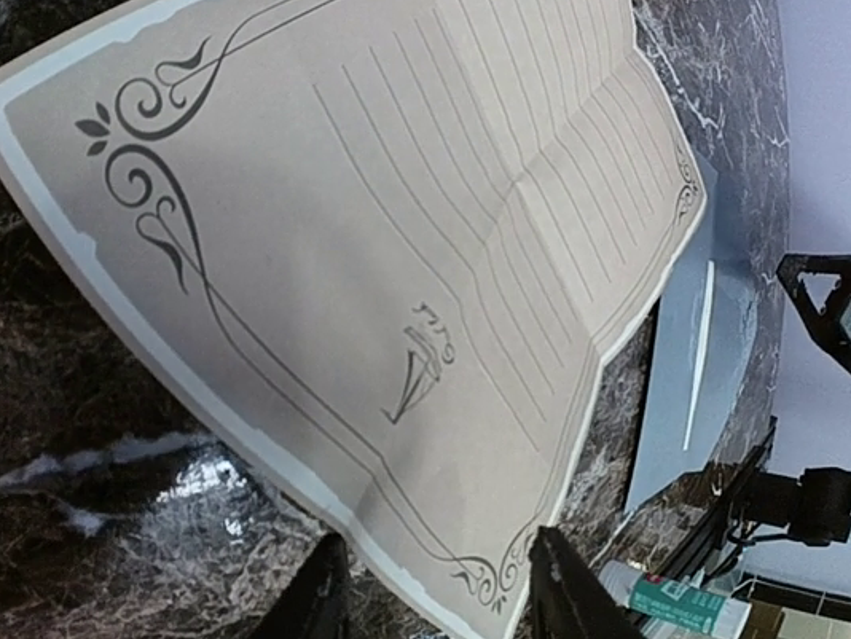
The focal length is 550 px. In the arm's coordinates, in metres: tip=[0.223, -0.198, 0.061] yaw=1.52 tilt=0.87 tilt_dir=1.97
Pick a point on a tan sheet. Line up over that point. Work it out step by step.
Tan sheet: at (367, 179)
Spot straight below the gripper: (319, 487)
Error right in the image ~ 0.018 m
Error up in the image ~ 0.071 m
Image right, in the arm's axes = (cos(yaw), sin(yaw)) = (cos(1.52), sin(1.52)) = (0.051, 0.999)
Image up, in the arm's axes = (-sin(yaw), cos(yaw)) = (-0.999, 0.051)
Move = error right * image right + error up * image up = 0.018 * (0.051, 0.999) + 0.071 * (-0.999, 0.051) = (-0.070, 0.022) m
New position = tip + move = (0.223, -0.198) + (-0.070, 0.022) = (0.153, -0.176) m
Distance to move = sqrt((-0.070)**2 + 0.022**2) = 0.073 m
Lined up to begin with (within 0.02 m)? 0.073 >= 0.02, so no
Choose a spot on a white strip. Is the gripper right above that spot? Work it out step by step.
White strip: at (709, 271)
Spot straight below the gripper: (319, 487)
Error right in the image ~ 0.311 m
Error up in the image ~ 0.026 m
Image right, in the arm's axes = (cos(yaw), sin(yaw)) = (cos(1.52), sin(1.52)) = (0.051, 0.999)
Image up, in the arm's axes = (-sin(yaw), cos(yaw)) = (-0.999, 0.051)
Move = error right * image right + error up * image up = 0.311 * (0.051, 0.999) + 0.026 * (-0.999, 0.051) = (-0.010, 0.312) m
New position = tip + move = (0.223, -0.198) + (-0.010, 0.312) = (0.213, 0.114) m
Distance to move = sqrt((-0.010)**2 + 0.312**2) = 0.312 m
Lined up (within 0.02 m)? 0.312 >= 0.02, so no
